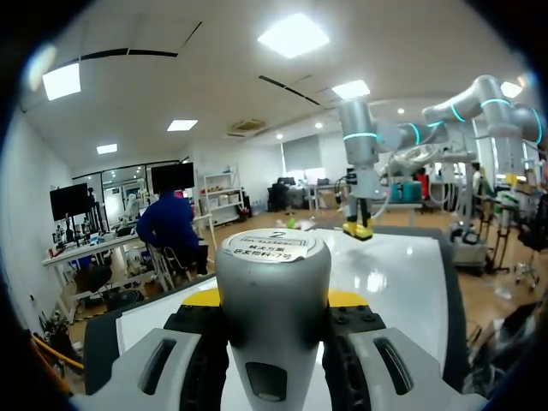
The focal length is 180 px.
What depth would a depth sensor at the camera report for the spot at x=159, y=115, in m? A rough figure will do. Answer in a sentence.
From the viewpoint of this photo, the spot at x=159, y=115 is 2.5 meters away.
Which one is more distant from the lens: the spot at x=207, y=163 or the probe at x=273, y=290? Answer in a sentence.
Of the two, the spot at x=207, y=163 and the probe at x=273, y=290, the farther is the spot at x=207, y=163.
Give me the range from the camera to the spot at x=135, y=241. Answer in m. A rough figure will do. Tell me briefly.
The spot at x=135, y=241 sits 1.4 meters from the camera.
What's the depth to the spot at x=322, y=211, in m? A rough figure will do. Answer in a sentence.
Looking through the camera, the spot at x=322, y=211 is about 5.0 meters away.
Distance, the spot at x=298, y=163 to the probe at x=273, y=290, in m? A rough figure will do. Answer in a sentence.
The 3D distance between the spot at x=298, y=163 and the probe at x=273, y=290 comes to 6.1 meters.
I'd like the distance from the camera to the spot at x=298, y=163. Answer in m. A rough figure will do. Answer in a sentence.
The z-distance from the camera to the spot at x=298, y=163 is 5.9 meters.
